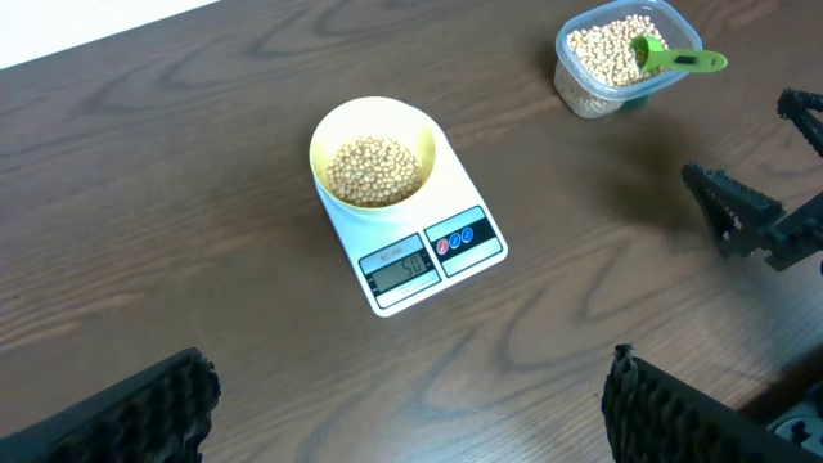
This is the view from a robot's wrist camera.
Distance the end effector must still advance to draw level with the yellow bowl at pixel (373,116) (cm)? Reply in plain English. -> The fingertips would draw level with the yellow bowl at pixel (373,116) after a forward move of 35.5cm.
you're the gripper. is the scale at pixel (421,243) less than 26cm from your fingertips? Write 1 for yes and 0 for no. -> 0
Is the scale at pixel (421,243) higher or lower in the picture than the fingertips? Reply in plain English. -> In the picture, the scale at pixel (421,243) appears higher than the fingertips.
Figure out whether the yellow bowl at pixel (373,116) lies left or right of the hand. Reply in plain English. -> With respect to the fingers, the yellow bowl at pixel (373,116) is located on the left.
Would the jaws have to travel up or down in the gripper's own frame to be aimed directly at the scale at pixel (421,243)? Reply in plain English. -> In gripper coordinates, the vertical direction toward the scale at pixel (421,243) is down.
